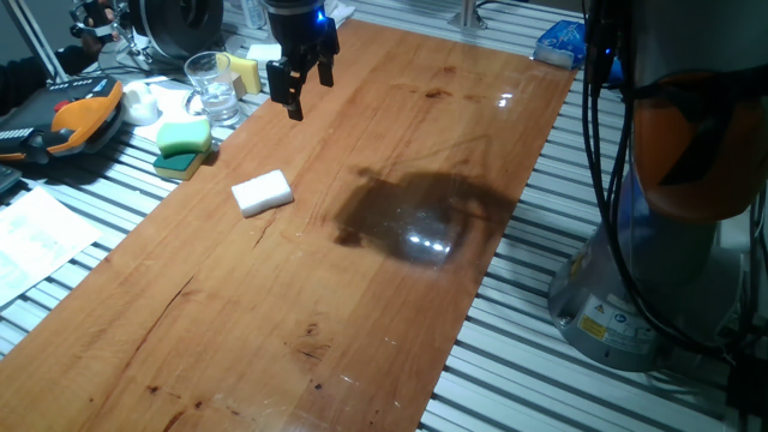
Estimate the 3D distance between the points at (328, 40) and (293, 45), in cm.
10.6
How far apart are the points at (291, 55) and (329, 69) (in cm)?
10.6
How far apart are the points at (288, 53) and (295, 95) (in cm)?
5.9
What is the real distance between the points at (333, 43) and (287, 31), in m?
0.118
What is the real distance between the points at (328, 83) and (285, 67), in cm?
14.0
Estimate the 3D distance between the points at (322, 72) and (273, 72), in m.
0.131
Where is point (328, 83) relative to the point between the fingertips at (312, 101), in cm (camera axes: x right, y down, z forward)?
2.2, -3.2, 1.9
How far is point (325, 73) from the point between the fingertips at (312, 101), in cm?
4.8
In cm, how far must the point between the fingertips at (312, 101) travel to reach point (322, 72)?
4.9
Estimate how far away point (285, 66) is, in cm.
72.3
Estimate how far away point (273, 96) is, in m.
0.757
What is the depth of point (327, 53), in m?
0.799
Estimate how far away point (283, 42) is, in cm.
72.7
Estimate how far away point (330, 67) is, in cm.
83.3
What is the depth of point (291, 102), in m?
0.772
